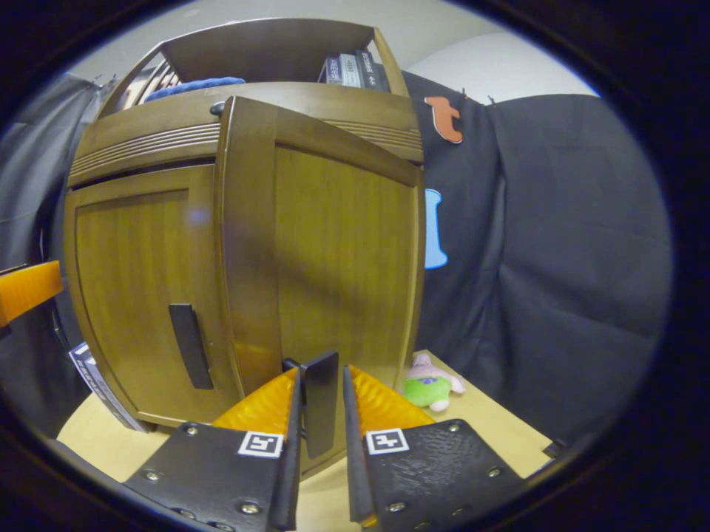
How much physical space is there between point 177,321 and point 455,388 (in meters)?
0.663

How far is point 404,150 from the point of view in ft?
0.941

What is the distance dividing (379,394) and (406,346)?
280mm

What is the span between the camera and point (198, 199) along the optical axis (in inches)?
8.59

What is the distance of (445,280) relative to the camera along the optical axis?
850 mm

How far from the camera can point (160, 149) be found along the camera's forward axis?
183mm

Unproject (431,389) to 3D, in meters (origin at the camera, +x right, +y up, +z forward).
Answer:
(0.211, -0.356, 0.509)

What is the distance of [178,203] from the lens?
21.0cm

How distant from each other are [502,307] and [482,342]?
0.800ft

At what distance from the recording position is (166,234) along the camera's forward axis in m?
0.210

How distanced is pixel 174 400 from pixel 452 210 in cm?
99.2

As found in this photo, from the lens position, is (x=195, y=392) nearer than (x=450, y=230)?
Yes

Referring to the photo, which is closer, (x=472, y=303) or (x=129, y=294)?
(x=129, y=294)

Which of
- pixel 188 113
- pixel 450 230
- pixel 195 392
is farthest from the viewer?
pixel 450 230

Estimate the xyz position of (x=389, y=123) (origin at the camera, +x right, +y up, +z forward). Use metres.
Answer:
(0.058, 0.230, 0.279)

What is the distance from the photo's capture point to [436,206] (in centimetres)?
78.9

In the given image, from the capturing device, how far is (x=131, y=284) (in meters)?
0.198

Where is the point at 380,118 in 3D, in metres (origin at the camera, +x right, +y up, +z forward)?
(0.046, 0.238, 0.274)

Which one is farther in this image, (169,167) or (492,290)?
(492,290)

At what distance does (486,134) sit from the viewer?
80.7cm

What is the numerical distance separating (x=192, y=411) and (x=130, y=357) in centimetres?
14.8

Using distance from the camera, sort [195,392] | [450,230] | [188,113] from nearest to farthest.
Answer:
1. [188,113]
2. [195,392]
3. [450,230]

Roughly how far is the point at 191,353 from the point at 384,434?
0.252m
